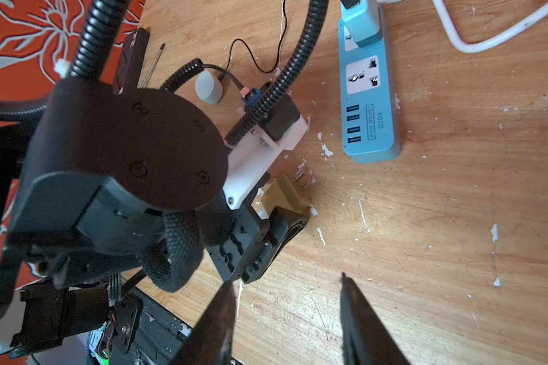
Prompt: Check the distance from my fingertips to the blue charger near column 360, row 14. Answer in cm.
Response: 21.9

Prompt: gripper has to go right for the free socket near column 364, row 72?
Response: Yes

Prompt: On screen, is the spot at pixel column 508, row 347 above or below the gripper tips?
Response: Below

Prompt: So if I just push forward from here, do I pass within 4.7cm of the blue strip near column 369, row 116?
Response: No

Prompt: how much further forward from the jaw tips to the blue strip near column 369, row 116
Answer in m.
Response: 0.169

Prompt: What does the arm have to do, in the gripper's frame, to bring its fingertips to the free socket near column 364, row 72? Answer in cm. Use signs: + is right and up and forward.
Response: [7.4, 3.8, 20.0]

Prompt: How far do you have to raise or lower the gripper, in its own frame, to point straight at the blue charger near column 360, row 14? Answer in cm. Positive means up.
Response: 8.7

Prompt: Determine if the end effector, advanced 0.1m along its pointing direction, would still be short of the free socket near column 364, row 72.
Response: Yes

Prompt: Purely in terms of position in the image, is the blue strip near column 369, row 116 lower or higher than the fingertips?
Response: Higher

